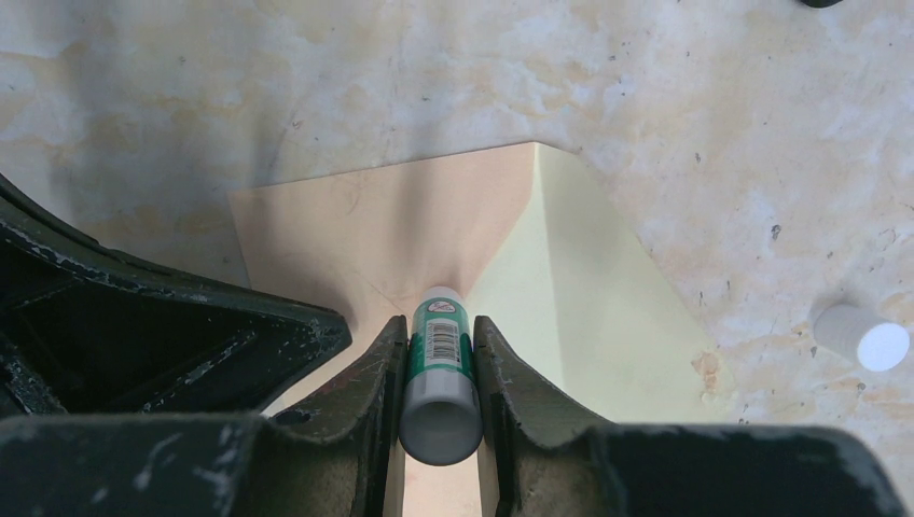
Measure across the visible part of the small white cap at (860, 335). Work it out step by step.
True span ≈ 2.0 cm
Edge pixels: (848, 359), (873, 312)
Span in the image = √((873 − 848)² + (359 − 312)²) = 53 px
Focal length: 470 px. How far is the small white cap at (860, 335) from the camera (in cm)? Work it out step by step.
Depth = focal length × true span ÷ span in the image = 470 × 2.0 ÷ 53 = 17.7 cm
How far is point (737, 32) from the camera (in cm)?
16.1
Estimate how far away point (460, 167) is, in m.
0.168
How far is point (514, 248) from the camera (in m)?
0.175
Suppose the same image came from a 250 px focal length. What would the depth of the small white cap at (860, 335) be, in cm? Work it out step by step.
Depth = focal length × true span ÷ span in the image = 250 × 2.0 ÷ 53 = 9.4 cm
